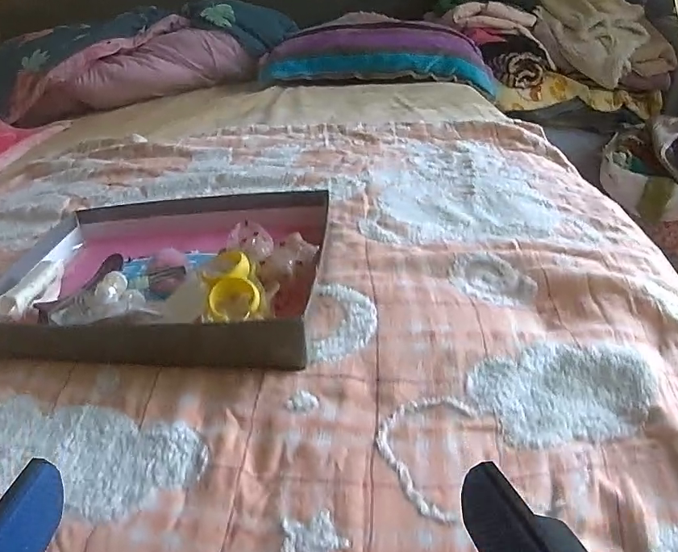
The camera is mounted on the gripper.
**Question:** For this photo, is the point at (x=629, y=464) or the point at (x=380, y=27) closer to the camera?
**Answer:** The point at (x=629, y=464)

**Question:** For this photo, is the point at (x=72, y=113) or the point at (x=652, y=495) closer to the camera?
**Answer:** The point at (x=652, y=495)

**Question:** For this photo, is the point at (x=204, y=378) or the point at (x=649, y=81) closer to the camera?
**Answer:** The point at (x=204, y=378)

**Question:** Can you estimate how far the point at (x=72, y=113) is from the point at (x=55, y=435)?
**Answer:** 1.378 m

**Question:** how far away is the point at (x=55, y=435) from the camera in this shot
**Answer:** 0.280 m

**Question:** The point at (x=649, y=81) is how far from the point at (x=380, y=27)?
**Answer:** 1.003 m

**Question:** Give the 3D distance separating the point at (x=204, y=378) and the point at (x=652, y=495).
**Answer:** 0.304 m

